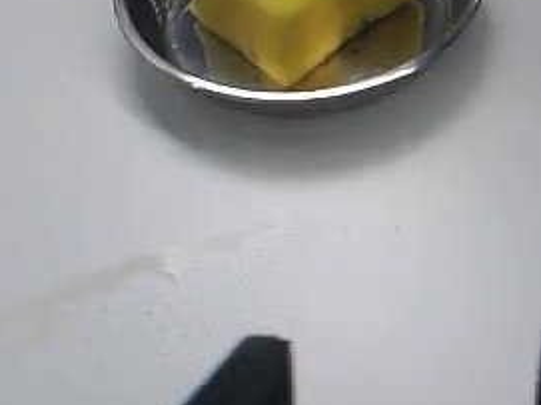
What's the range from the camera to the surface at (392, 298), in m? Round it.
0.50 meters.
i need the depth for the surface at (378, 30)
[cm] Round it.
63 centimeters.
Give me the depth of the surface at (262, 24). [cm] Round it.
58 centimeters.
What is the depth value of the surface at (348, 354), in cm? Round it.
48 centimeters.
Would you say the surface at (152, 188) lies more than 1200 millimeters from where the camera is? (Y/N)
N.
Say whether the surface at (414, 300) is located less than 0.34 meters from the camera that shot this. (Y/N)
N.
